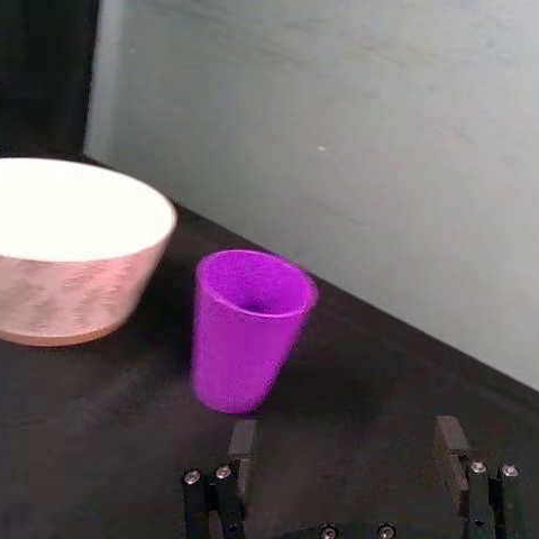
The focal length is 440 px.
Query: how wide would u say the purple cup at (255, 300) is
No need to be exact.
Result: 6 centimetres
